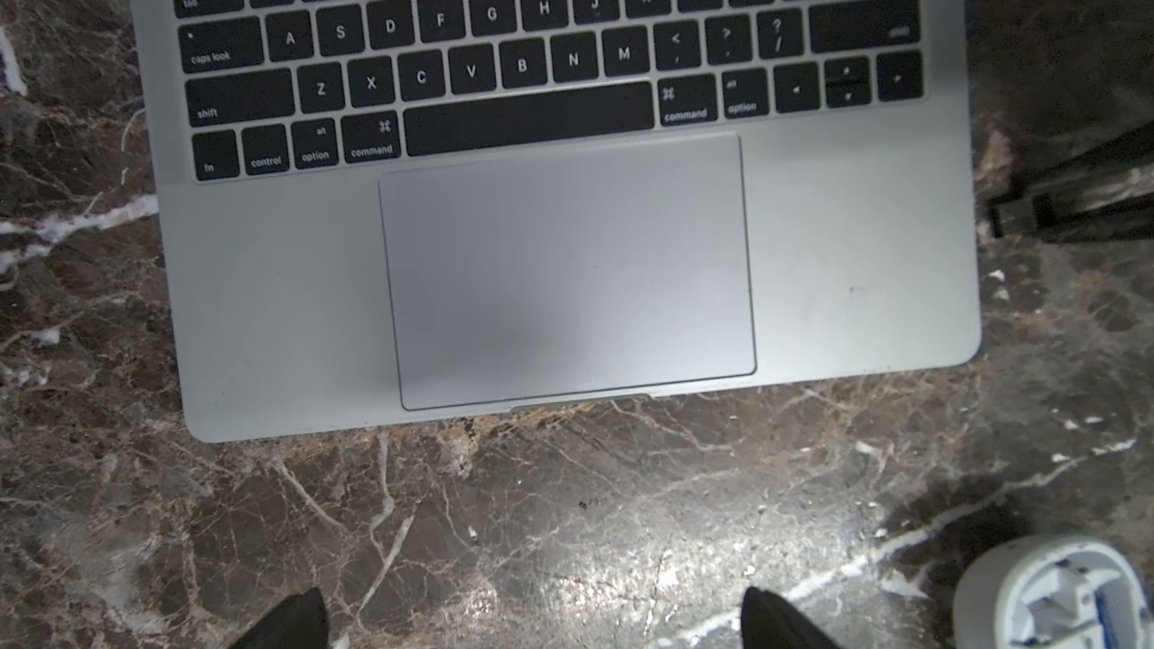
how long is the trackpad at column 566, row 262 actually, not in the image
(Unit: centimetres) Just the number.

13.7

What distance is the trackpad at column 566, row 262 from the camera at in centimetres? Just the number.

17.2

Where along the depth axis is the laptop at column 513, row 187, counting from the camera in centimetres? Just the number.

17.0

